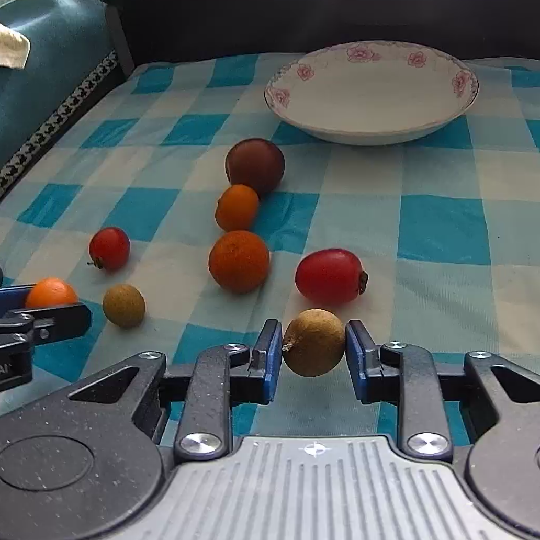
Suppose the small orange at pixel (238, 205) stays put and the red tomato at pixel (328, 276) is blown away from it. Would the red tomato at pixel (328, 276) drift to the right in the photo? yes
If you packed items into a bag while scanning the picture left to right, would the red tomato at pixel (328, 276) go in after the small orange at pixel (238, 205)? yes
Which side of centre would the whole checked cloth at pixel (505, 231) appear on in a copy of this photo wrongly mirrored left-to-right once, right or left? left
